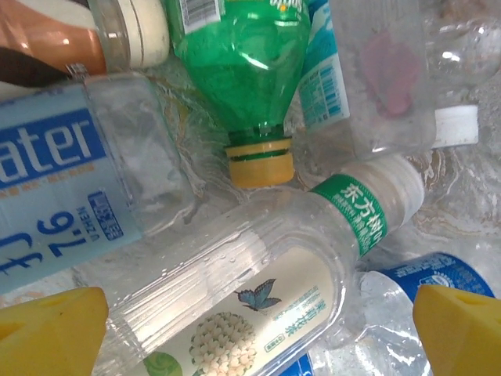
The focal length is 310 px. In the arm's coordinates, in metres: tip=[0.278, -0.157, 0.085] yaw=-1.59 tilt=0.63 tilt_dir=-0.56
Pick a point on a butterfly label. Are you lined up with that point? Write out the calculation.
Butterfly label: pixel (258, 301)
Going straight down, the gripper lands at: (250, 298)
Offset right in the picture: about 0.002 m
Offset up in the picture: about -0.001 m
Picture right, in the arm's axes = (cos(yaw), sin(yaw)) = (cos(-1.59), sin(-1.59)) = (-0.019, -1.000)
Picture up, in the arm's axes = (-sin(yaw), cos(yaw)) = (1.000, -0.019)
Move = offset right * picture right + offset up * picture up = 0.002 * (-0.019, -1.000) + (-0.001) * (1.000, -0.019) = (-0.001, -0.002) m
Goal = tip + move = (0.278, -0.157) + (-0.001, -0.002) = (0.277, -0.159) m
Distance to move = sqrt((-0.001)^2 + (-0.002)^2) = 0.002 m
Lined up (within 0.02 m)? 0.002 < 0.02, so yes
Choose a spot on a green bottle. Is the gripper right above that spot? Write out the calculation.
Green bottle: pixel (250, 70)
Going straight down, the gripper lands at: (250, 298)
Offset right in the picture: about 0.004 m
Offset up in the picture: about 0.084 m
Picture right, in the arm's axes = (cos(yaw), sin(yaw)) = (cos(-1.59), sin(-1.59)) = (-0.019, -1.000)
Picture up, in the arm's axes = (-sin(yaw), cos(yaw)) = (1.000, -0.019)
Move = offset right * picture right + offset up * picture up = 0.004 * (-0.019, -1.000) + 0.084 * (1.000, -0.019) = (0.084, -0.006) m
Goal = tip + move = (0.278, -0.157) + (0.084, -0.006) = (0.362, -0.163) m
Distance to move = sqrt(0.084^2 + (-0.006)^2) = 0.084 m
Lined up (within 0.02 m)? 0.084 >= 0.02, so no
